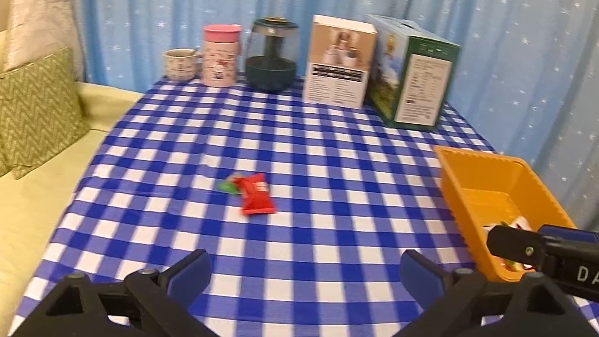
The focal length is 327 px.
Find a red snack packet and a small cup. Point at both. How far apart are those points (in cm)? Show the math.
Red snack packet: pixel (255, 195), depth: about 40.9 cm
Small cup: pixel (180, 64), depth: about 69.1 cm
Difference across the image: about 36.3 cm
Depth difference = 69.1 - 40.9 = 28.2 cm
Distance = sqrt(difference across the image^2 + depth difference^2) = sqrt(36.3^2 + 28.2^2) = 46.0 cm
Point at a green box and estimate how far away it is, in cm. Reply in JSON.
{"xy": [416, 73], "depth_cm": 59.6}
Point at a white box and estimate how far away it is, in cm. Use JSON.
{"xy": [339, 62], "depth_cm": 66.0}
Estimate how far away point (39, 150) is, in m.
0.856
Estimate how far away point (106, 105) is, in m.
1.053
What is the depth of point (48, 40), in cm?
84.9
